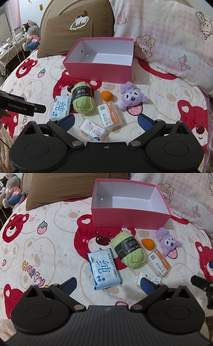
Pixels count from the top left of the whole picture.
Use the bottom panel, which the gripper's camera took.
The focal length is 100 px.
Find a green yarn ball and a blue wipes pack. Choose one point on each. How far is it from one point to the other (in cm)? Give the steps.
Green yarn ball: pixel (128, 249), depth ≈ 27.7 cm
Blue wipes pack: pixel (104, 269), depth ≈ 29.2 cm
Difference across the image ≈ 9.0 cm
Depth difference = 29.2 − 27.7 = 1.5 cm
Distance = √(difference across the image² + depth difference²) = √(9.0² + 1.5²) = 9.1 cm
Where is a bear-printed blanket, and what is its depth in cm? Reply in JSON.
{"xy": [44, 255], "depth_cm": 33.0}
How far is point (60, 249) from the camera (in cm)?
34.2
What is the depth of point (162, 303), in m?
0.059
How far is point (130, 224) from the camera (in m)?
0.355
